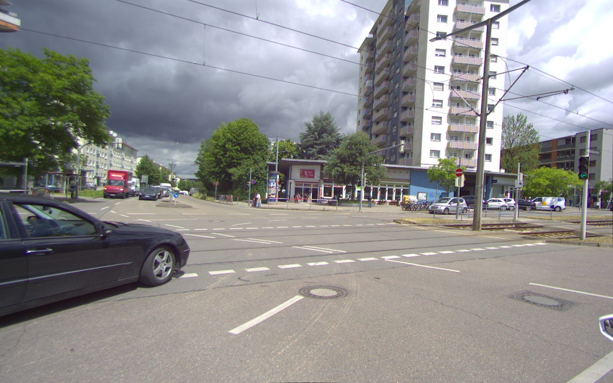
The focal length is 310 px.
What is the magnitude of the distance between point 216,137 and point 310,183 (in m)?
23.8

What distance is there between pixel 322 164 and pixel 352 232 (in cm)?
3724

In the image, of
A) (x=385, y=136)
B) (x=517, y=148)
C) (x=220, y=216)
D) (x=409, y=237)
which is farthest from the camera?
(x=517, y=148)

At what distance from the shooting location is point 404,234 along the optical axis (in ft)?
38.5

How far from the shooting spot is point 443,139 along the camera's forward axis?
2117 inches

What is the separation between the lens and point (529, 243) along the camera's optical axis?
10.6 m

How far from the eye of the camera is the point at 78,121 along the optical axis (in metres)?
22.7

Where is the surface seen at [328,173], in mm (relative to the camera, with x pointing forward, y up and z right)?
(41505, 2546, 2536)

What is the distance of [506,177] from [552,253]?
5081cm

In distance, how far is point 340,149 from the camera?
39.0 m

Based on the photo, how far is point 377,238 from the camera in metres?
10.8

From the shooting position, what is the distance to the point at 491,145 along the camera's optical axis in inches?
2157

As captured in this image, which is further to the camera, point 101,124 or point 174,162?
point 174,162

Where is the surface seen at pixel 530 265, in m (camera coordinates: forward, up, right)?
(7.08, -1.56, 4.99)

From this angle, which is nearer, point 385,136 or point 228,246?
point 228,246

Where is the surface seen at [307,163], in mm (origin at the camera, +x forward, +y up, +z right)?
(49536, 4610, -237)

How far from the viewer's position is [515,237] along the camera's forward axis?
1191 cm

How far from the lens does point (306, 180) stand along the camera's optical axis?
163ft

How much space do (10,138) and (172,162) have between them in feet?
44.9

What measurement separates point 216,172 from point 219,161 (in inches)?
93.6

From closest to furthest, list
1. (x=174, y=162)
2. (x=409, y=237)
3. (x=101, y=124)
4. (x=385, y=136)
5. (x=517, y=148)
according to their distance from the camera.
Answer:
(x=409, y=237)
(x=101, y=124)
(x=174, y=162)
(x=385, y=136)
(x=517, y=148)

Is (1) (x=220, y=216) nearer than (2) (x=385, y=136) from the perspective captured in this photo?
Yes

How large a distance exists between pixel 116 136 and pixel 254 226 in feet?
84.5
